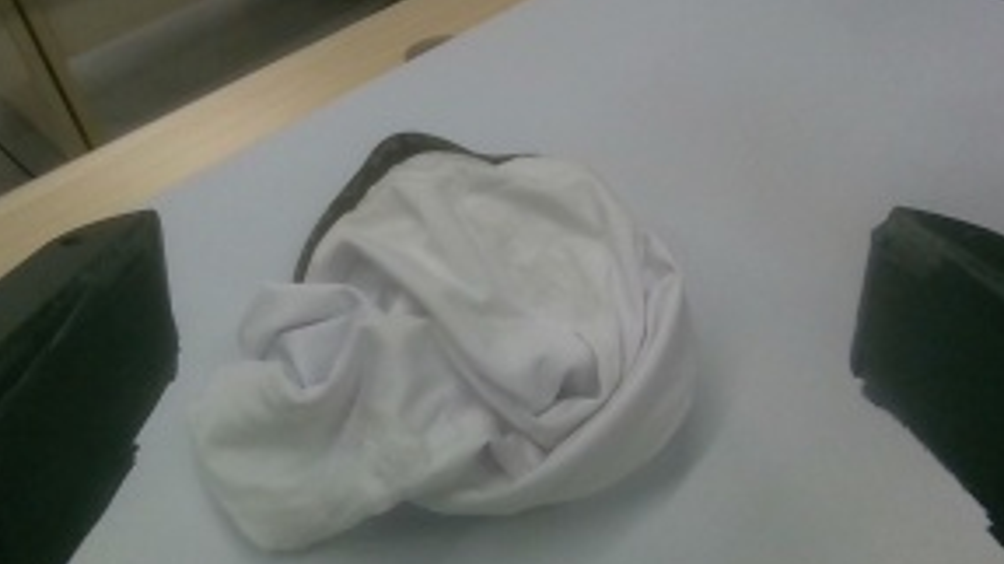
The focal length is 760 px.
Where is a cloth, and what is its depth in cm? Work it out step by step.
Position in the image: (467, 327)
Opposite edges: (220, 364), (679, 284)
Span in pixels = sqrt((679 - 220)**2 + (364 - 284)**2) = 466 px
Physical span ~ 16.1 cm
Distance from the camera = focal length * physical span / span in pixels = 760 * 16.1 / 466 = 26.3 cm
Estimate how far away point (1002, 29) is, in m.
0.445
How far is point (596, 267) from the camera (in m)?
0.264
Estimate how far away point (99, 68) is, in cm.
170.2
